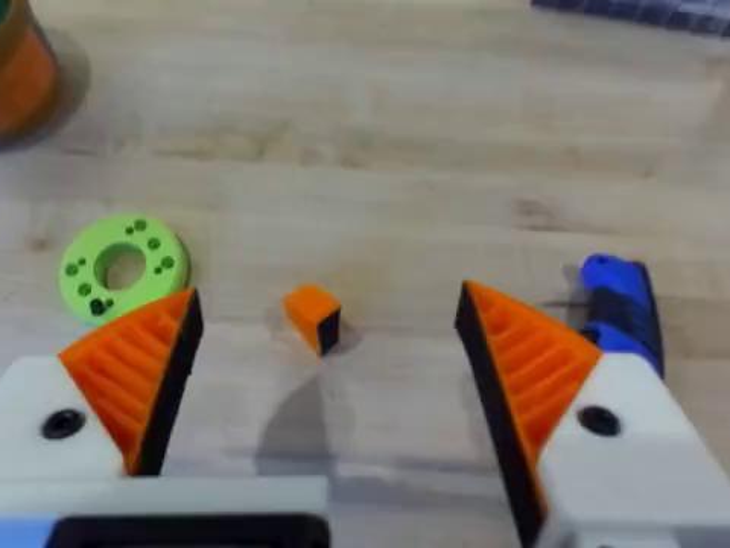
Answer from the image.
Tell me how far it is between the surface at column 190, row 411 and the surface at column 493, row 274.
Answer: approximately 238 mm
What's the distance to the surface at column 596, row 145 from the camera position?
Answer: approximately 467 mm
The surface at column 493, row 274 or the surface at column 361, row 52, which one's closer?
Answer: the surface at column 493, row 274
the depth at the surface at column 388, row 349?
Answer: approximately 396 mm
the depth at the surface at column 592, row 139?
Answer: approximately 469 mm
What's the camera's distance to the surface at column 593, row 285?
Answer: approximately 395 mm
